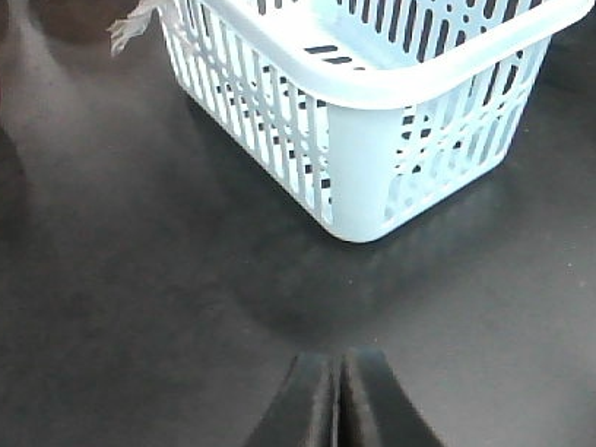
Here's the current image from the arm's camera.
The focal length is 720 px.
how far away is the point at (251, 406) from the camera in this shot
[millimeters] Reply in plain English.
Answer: The point at (251, 406) has a depth from the camera of 384 millimeters.
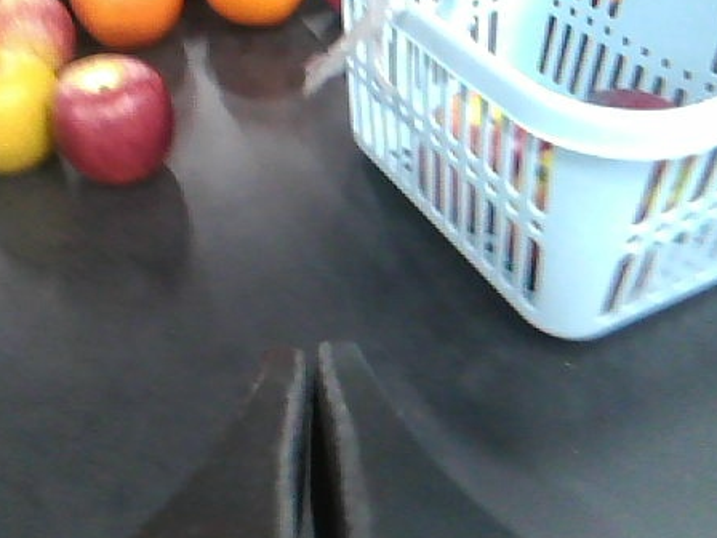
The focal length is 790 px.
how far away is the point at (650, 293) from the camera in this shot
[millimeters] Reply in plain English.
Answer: The point at (650, 293) has a depth from the camera of 414 millimeters.
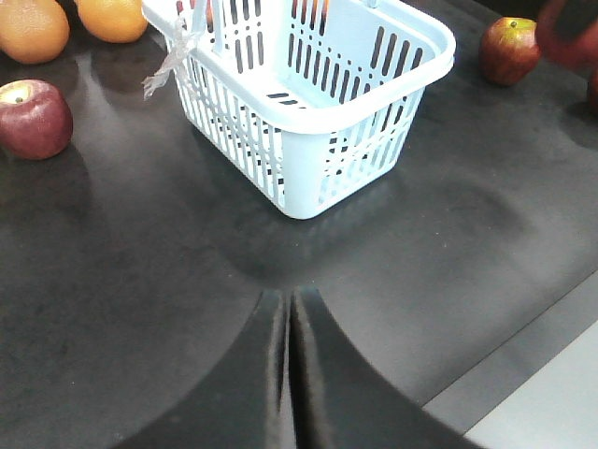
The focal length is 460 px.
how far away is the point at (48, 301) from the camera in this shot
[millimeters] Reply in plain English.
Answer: The point at (48, 301) has a depth from the camera of 394 millimeters.
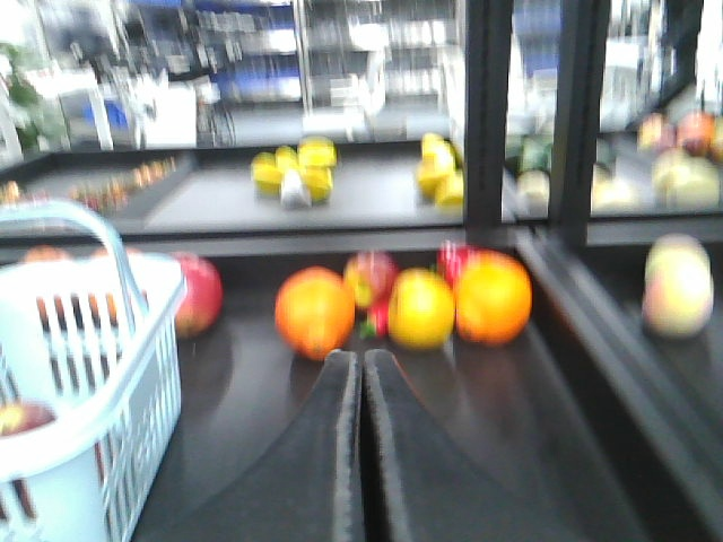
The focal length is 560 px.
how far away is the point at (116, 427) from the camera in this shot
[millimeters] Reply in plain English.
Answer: The point at (116, 427) has a depth from the camera of 395 millimeters.
